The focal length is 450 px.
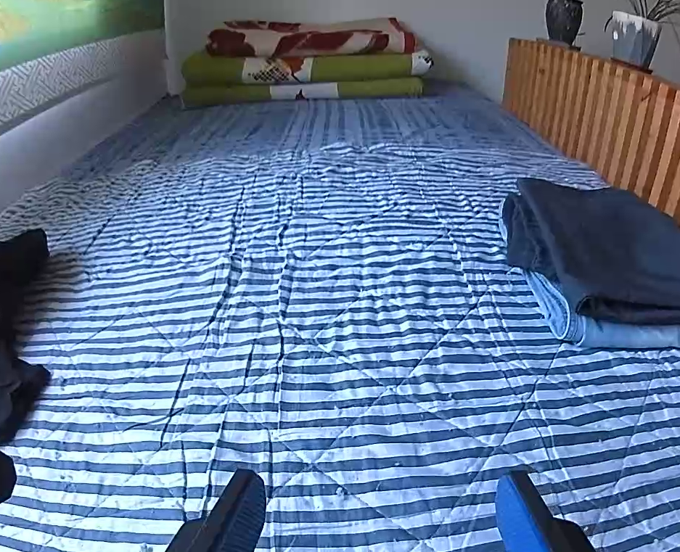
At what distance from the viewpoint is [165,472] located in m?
0.32

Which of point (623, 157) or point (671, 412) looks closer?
point (671, 412)

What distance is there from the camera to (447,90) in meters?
1.62

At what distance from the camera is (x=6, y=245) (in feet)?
1.65

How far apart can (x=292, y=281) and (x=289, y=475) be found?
25.9cm

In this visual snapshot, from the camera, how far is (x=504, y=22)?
5.395 ft

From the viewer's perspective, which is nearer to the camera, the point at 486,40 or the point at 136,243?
the point at 136,243

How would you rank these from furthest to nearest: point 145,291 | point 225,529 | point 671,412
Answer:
1. point 145,291
2. point 671,412
3. point 225,529

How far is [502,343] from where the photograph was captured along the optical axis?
0.43 m

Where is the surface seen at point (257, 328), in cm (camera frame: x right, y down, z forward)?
(-8.6, 5.4, 46.6)

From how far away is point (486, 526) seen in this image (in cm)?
27.1

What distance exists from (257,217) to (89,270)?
26.8 centimetres

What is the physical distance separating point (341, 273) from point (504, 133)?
0.81 metres

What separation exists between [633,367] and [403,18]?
1.76 meters

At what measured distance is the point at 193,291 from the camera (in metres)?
0.53

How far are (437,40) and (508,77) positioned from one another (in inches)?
20.34

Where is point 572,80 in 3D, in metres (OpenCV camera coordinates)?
(0.555, -0.519, 0.948)

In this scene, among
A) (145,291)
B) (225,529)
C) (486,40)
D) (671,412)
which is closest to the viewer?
(225,529)

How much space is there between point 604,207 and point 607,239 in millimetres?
83

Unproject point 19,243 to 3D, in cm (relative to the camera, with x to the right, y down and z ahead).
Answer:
(-46.2, -7.2, 53.2)

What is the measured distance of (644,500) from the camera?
10.49 inches

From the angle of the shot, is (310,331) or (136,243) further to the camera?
(136,243)

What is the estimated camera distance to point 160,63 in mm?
1655
